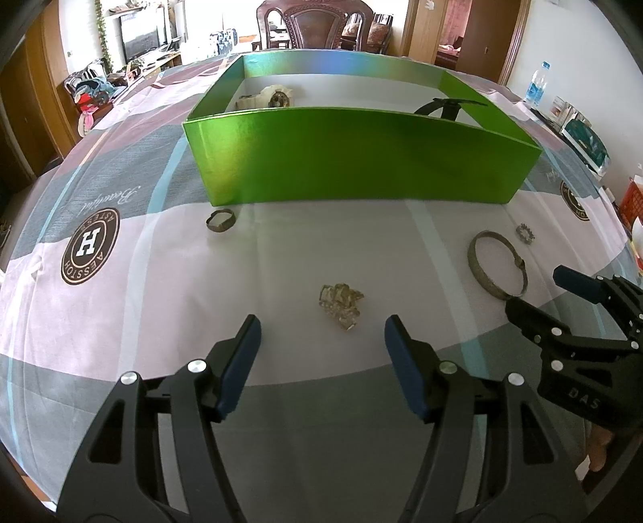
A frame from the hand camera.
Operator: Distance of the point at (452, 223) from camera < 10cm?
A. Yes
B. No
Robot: B
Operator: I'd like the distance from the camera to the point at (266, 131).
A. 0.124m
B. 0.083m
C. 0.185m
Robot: A
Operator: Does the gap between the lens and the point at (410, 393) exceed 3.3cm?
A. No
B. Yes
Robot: B
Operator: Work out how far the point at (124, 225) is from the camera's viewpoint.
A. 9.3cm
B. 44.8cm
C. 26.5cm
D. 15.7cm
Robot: D
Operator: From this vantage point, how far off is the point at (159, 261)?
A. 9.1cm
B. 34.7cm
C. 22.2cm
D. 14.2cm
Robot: D
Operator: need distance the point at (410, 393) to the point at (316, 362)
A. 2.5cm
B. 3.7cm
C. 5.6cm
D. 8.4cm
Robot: C
